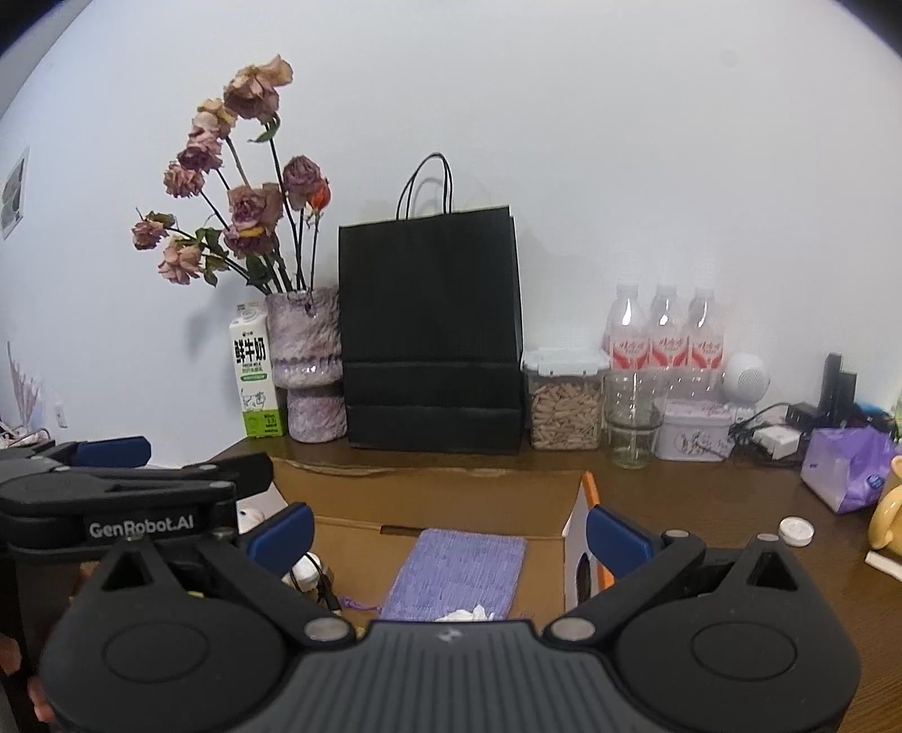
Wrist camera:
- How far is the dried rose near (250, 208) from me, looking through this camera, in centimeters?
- 45.4 cm
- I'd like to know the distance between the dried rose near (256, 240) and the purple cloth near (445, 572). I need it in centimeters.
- 46.7 cm
